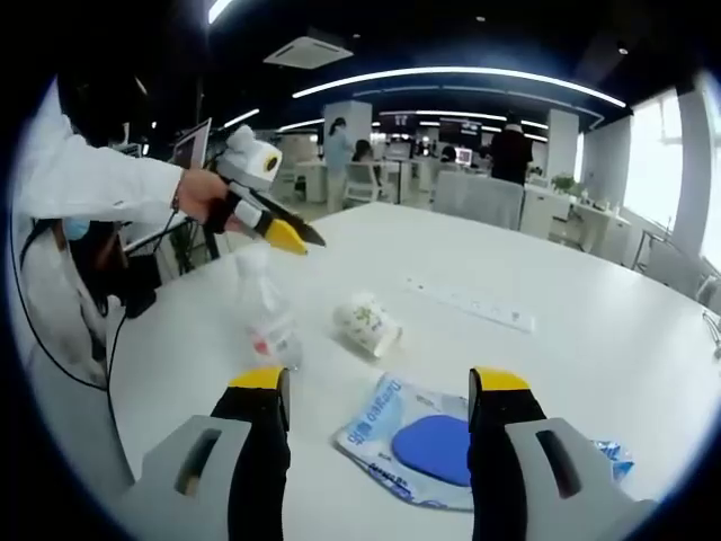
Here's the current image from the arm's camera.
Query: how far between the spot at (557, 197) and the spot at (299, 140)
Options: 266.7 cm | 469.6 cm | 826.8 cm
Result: 469.6 cm
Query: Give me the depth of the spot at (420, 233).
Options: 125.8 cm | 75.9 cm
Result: 75.9 cm
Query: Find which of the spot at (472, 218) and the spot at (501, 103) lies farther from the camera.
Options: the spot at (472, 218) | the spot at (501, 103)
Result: the spot at (501, 103)
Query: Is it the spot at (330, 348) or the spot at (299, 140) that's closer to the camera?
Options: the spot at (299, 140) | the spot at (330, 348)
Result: the spot at (330, 348)
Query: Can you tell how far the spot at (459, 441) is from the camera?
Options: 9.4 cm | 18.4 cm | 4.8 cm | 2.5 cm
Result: 18.4 cm
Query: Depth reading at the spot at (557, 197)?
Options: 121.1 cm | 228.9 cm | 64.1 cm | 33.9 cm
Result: 228.9 cm
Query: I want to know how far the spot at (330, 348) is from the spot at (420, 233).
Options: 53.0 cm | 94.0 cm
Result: 53.0 cm
